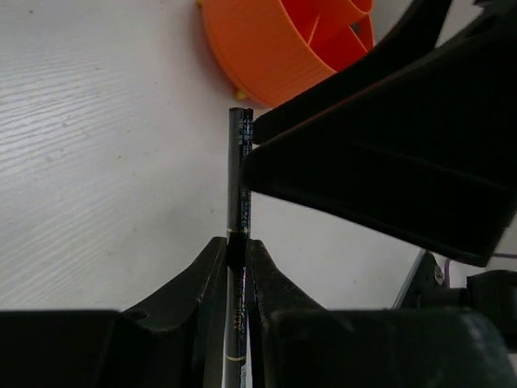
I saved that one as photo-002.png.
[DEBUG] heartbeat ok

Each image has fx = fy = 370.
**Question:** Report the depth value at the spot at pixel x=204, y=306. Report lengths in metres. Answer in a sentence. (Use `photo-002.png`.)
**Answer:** The camera is separated from the spot at pixel x=204, y=306 by 0.080 meters.

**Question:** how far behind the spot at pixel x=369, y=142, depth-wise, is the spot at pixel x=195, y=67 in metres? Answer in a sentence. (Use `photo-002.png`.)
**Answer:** The spot at pixel x=195, y=67 is farther from the camera than the spot at pixel x=369, y=142 by 0.203 meters.

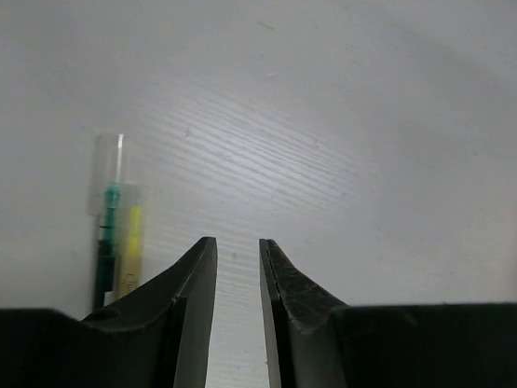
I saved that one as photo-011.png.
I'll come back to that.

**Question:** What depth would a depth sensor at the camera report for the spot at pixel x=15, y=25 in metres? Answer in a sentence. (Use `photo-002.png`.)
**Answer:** The estimated depth of the spot at pixel x=15, y=25 from the camera is 0.219 meters.

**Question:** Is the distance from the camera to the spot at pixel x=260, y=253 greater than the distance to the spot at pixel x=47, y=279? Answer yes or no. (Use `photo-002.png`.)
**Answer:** No.

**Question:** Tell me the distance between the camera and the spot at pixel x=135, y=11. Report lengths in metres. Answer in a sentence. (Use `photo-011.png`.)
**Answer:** The image puts the spot at pixel x=135, y=11 at a depth of 0.206 meters.

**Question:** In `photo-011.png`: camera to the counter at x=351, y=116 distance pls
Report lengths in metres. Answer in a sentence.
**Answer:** The counter at x=351, y=116 appears at a camera distance of 0.264 meters.

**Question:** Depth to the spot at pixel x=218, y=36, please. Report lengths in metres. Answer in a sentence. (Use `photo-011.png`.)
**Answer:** Relative to the camera, the spot at pixel x=218, y=36 sits at a depth of 0.225 meters.

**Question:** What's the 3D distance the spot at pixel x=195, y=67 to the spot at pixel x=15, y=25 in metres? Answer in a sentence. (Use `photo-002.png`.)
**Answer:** Measured point to point, the spot at pixel x=195, y=67 and the spot at pixel x=15, y=25 are 0.133 meters apart.

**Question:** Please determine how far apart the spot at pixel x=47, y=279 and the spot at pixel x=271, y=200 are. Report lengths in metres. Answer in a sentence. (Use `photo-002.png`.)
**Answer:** A string stretched from the spot at pixel x=47, y=279 to the spot at pixel x=271, y=200 would measure 0.200 meters.

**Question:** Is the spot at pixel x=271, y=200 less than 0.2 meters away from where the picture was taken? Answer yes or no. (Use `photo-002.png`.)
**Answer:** No.

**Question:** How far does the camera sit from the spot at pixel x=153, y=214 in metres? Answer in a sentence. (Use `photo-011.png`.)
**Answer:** The camera's distance to the spot at pixel x=153, y=214 comes out to 0.206 meters.

